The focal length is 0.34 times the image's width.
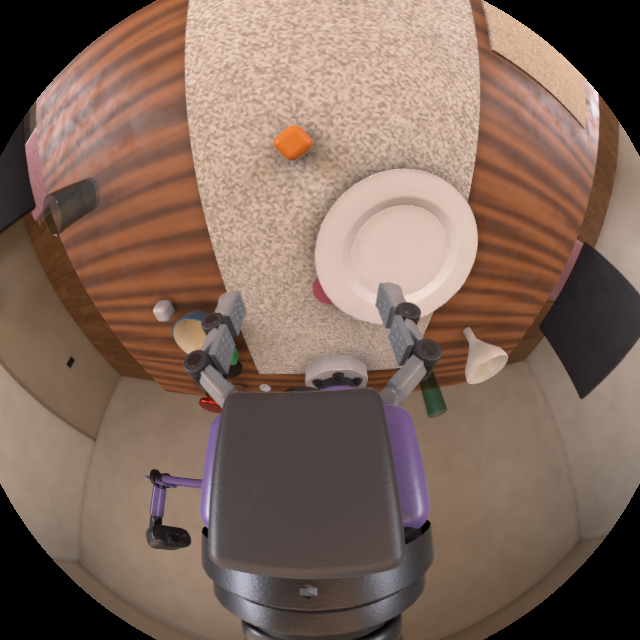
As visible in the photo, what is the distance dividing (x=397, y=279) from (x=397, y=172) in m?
0.169

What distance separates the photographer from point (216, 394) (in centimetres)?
7.7

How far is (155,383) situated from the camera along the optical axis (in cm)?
211.9

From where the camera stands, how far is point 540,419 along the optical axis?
148.8 cm

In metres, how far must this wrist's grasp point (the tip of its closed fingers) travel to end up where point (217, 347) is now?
0.062

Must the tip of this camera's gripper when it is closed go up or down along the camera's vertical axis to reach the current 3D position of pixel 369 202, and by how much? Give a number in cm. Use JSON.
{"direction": "up", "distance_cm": 13.0}

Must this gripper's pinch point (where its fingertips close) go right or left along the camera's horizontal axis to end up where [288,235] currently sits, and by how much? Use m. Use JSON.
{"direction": "left", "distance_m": 0.037}

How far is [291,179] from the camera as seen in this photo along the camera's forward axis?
0.739 feet

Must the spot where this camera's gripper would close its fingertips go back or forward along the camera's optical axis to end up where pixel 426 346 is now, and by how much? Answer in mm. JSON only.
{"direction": "back", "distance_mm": 44}

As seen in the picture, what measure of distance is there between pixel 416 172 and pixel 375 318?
0.799 feet

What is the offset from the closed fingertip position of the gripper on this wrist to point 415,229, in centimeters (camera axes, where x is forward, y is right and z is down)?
(13.8, 14.1, -11.4)

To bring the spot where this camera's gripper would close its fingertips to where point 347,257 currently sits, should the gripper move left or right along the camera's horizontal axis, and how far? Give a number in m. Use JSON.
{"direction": "right", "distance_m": 0.045}

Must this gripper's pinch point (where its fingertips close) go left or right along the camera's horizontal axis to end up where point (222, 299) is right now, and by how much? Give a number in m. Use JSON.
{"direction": "left", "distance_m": 0.050}

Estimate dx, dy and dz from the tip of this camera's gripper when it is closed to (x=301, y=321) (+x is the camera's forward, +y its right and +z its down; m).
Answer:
(0.263, -0.027, 0.017)

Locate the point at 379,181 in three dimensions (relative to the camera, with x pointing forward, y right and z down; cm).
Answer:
(21.3, 7.0, -16.4)

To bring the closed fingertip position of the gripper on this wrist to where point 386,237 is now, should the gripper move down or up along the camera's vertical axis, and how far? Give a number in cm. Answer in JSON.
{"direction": "up", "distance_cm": 10.1}

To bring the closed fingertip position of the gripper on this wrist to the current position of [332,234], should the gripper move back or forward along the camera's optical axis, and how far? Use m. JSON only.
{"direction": "forward", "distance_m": 0.134}

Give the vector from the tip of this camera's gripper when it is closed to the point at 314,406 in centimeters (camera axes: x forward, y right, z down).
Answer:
(-9.3, 0.5, 3.0)

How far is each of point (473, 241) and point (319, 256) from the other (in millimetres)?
241

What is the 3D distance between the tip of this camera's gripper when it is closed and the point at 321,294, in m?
0.220
